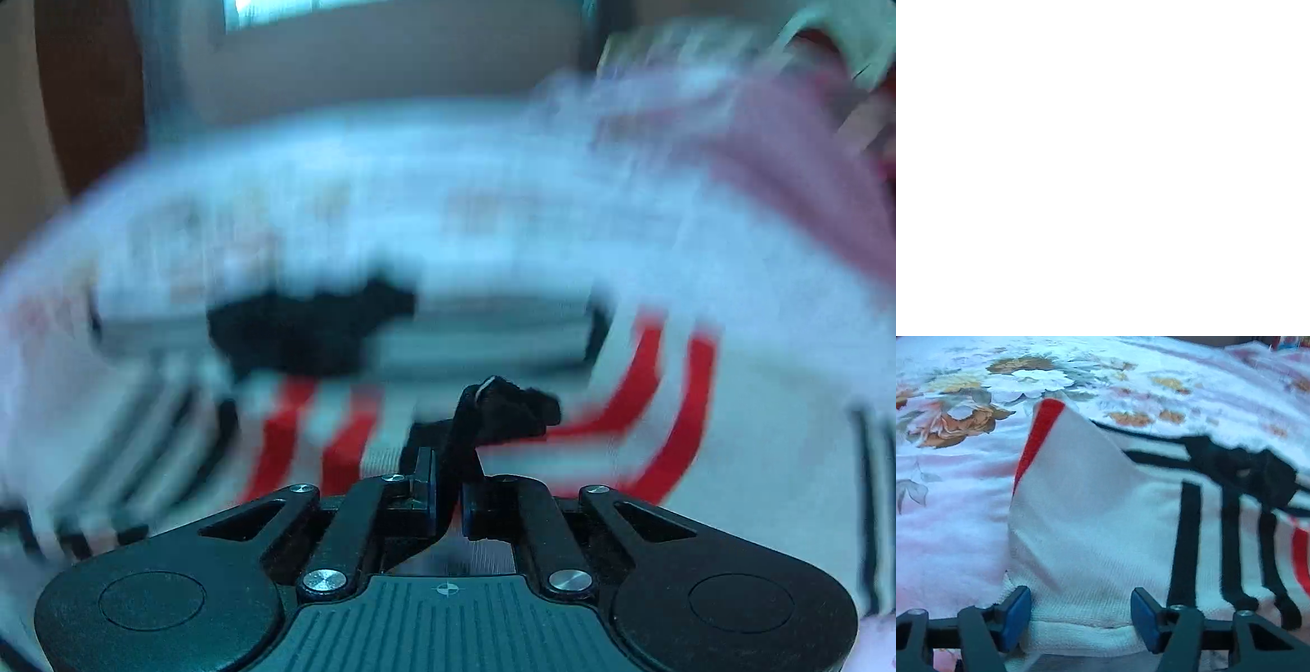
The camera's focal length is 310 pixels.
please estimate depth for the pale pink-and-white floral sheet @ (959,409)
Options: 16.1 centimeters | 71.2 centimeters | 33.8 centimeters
33.8 centimeters
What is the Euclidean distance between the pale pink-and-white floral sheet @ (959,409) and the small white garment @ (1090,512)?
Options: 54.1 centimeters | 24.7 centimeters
24.7 centimeters
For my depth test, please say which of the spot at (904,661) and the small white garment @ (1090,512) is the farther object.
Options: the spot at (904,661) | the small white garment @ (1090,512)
the small white garment @ (1090,512)
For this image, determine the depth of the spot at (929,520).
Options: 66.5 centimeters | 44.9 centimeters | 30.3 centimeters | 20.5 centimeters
20.5 centimeters
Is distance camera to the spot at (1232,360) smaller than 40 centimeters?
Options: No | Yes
No
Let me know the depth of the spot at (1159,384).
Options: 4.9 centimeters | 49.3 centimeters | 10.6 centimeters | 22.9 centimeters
49.3 centimeters
